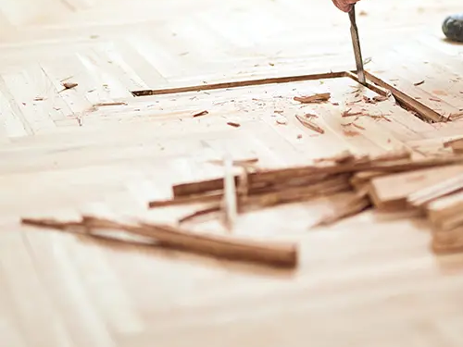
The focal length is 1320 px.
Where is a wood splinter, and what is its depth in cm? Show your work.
Position in the image: (181, 240)
Endpoints: (21, 219), (295, 256)
Span in pixels = √((295 − 21)² + (256 − 219)²) = 276 px
Real span ≈ 34.9 cm
Depth = focal length × real span / span in pixels = 1320 × 34.9 / 276 = 166.9 cm
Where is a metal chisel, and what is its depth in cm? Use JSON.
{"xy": [354, 23], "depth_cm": 222.1}
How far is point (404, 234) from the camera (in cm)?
169.7
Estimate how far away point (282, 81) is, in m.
2.254
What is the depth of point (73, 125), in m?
2.039
